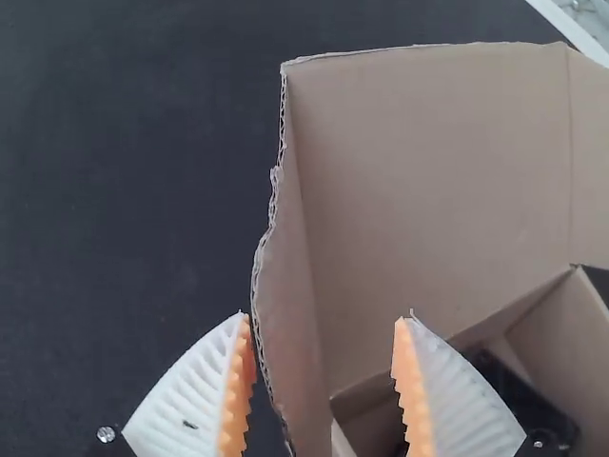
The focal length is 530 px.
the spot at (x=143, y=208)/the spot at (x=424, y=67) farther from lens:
the spot at (x=143, y=208)
